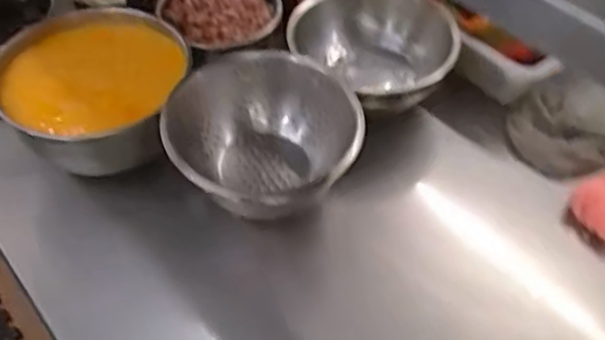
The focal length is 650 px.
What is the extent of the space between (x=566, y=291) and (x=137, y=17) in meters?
0.655

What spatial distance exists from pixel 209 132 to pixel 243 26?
18.0 centimetres

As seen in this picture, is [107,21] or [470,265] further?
[107,21]

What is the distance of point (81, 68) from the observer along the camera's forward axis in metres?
0.835

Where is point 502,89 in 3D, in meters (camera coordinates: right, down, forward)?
(0.288, -0.115, 0.936)

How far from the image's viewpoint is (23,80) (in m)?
0.831

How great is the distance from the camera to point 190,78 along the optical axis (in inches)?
32.08

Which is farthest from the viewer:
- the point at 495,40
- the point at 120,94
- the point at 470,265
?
the point at 495,40

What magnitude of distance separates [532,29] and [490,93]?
0.373 feet

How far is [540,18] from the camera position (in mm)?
844

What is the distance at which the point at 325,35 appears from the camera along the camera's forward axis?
3.125 ft

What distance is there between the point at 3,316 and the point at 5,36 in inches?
38.03

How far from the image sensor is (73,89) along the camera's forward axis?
33.02 inches

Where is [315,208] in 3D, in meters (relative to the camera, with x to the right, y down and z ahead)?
(0.015, 0.047, 0.783)

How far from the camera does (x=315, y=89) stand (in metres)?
0.852

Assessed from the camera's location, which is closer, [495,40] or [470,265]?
[470,265]

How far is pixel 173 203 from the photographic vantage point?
872mm

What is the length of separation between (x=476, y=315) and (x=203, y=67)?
1.471 ft

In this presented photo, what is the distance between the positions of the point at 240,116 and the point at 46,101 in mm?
244

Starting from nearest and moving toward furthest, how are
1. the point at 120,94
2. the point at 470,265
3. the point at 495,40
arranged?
the point at 470,265, the point at 120,94, the point at 495,40

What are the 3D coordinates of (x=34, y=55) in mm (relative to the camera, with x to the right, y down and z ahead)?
(-343, -146, 838)

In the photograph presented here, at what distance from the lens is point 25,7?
1006 mm

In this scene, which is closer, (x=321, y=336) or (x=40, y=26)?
(x=321, y=336)
